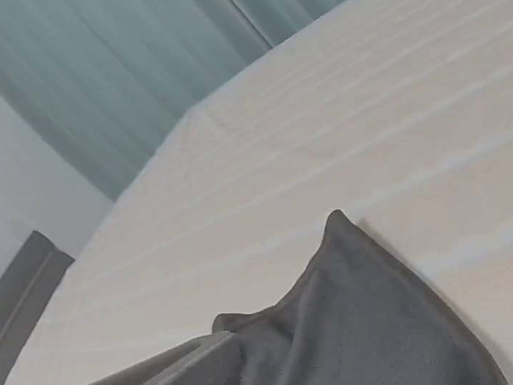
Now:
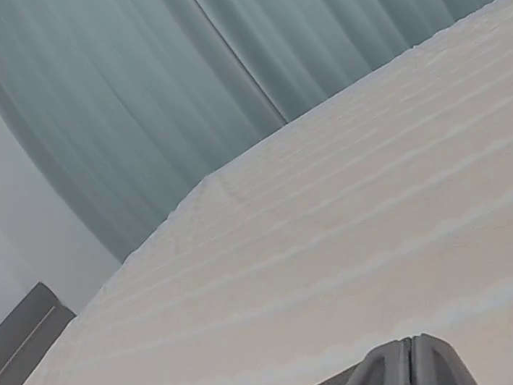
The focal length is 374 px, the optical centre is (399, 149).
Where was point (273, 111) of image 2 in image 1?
[258, 38]
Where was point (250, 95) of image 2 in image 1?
[234, 23]
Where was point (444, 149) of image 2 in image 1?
[446, 74]
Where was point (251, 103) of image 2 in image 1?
[234, 30]
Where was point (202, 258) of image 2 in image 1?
[197, 194]
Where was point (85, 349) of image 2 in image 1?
[87, 295]
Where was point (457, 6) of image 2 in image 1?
out of view
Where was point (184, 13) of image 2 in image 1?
out of view
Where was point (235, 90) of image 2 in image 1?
[215, 16]
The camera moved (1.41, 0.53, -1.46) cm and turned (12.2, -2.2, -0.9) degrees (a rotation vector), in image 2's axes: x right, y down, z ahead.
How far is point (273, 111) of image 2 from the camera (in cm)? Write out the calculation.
In image 1: (258, 38)
Lens distortion: too large to triangulate
Depth ≈ 153.3 cm
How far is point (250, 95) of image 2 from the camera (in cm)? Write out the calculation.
In image 1: (234, 23)
Lens distortion: too large to triangulate
Depth ≈ 150.7 cm
